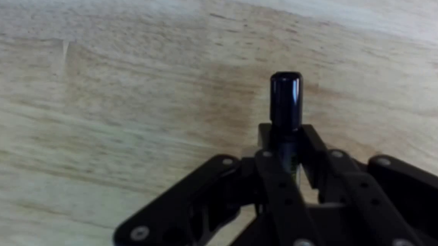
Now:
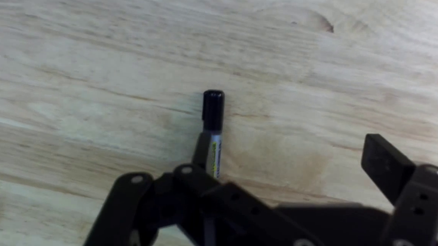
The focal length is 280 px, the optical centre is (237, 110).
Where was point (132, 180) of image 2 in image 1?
on the gripper
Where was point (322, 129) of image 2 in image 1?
out of view
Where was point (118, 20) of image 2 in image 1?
[97, 154]
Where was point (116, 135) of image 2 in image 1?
out of view
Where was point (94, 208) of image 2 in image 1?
out of view
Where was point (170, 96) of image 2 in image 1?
hidden
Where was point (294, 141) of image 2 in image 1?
out of view
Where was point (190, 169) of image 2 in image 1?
on the gripper
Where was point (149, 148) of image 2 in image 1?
out of view
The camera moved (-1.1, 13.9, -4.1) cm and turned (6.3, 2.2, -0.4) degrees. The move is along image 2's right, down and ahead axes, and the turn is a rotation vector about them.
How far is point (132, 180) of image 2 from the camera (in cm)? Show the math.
In image 1: it moves with the camera, so can't triangulate
Depth ≈ 10.6 cm
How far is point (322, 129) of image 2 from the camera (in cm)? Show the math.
In image 1: out of view, so can't triangulate
Depth ≈ 26.9 cm
